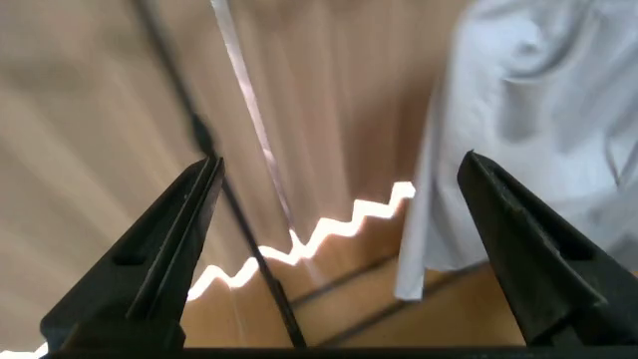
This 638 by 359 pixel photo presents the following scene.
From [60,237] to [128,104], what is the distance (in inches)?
15.42

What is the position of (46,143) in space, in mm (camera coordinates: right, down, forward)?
(-490, -62, 587)

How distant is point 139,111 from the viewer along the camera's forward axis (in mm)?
620

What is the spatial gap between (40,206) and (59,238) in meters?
0.11

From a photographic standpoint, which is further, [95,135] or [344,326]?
[344,326]

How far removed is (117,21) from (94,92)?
12.8cm

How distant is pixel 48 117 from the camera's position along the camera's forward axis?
22.07 inches

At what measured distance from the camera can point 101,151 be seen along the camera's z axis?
0.64 m

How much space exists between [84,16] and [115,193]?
1.198 ft

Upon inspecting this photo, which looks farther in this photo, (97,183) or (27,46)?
(97,183)

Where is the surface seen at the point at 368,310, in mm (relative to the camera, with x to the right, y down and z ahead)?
(167, 420, 1017)

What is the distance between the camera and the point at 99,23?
0.51 metres

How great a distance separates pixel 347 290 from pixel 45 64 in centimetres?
94.7

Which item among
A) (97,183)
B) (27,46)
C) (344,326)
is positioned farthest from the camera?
(344,326)

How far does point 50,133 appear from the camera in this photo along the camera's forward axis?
22.80 inches

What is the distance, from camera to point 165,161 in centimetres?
70.9

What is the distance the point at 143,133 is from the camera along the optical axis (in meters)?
0.65

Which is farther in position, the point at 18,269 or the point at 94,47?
the point at 18,269

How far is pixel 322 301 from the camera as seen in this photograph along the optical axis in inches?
41.34

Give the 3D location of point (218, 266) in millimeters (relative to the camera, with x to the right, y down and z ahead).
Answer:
(-317, 295, 1065)

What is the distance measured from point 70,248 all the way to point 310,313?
68.1cm

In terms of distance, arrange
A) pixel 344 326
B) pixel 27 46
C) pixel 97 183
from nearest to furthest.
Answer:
pixel 27 46, pixel 97 183, pixel 344 326

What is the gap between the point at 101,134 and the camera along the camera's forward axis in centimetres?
61.3
